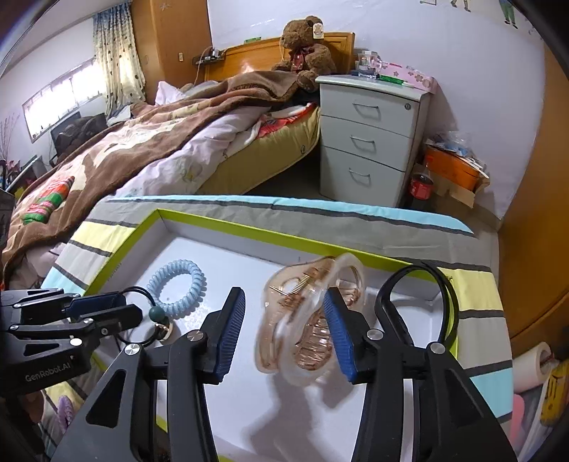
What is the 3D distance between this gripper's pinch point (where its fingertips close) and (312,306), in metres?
0.025

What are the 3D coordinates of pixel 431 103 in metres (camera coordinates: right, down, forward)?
(0.734, -0.668, 0.740)

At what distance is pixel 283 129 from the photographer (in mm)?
754

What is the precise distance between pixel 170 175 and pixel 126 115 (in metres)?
2.054

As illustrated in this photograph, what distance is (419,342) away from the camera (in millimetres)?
124

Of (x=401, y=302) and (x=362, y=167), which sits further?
(x=362, y=167)

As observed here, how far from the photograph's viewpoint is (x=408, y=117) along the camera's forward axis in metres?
0.561

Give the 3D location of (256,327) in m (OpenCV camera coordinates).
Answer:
(-0.018, 0.063, 0.145)

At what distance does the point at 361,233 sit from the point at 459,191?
0.898 metres

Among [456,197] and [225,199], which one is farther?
[456,197]

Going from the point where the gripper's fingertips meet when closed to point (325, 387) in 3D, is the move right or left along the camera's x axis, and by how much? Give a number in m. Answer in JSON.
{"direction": "right", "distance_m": 0.026}

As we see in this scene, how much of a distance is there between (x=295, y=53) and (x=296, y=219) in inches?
41.21

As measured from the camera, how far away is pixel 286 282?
122 mm

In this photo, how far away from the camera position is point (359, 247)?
19.0 cm

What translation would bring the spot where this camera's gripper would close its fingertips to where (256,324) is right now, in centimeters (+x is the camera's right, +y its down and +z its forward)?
(-2.0, 2.5, 1.8)

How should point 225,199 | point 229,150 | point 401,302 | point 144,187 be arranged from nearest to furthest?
point 401,302 → point 225,199 → point 144,187 → point 229,150

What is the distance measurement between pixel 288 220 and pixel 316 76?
0.826 metres

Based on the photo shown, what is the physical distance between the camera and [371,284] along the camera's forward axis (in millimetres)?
153

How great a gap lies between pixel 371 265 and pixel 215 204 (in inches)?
7.28

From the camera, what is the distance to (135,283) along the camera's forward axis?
0.572 ft

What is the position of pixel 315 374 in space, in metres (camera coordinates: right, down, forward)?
(0.019, 0.080, 0.111)

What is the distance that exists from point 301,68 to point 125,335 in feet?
3.609

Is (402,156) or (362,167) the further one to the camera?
(362,167)

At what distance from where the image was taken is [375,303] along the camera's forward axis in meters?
0.139

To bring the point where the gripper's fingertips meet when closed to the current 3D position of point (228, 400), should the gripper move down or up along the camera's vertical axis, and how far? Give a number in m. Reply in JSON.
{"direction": "down", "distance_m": 0.067}

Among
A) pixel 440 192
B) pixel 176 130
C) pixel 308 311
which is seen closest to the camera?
pixel 308 311

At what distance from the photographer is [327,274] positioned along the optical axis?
12.2 centimetres
